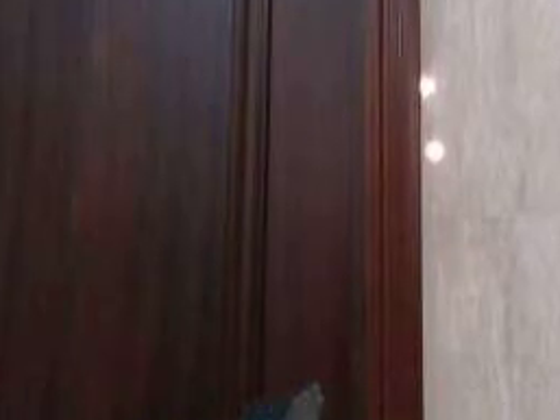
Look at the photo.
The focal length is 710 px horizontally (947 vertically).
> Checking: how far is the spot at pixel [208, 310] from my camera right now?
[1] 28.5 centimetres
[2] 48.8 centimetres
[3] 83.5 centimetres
3
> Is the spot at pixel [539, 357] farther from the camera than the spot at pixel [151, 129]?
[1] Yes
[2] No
2
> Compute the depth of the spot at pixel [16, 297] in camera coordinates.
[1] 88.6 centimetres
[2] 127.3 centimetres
1
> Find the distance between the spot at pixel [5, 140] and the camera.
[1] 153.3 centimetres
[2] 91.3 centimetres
2
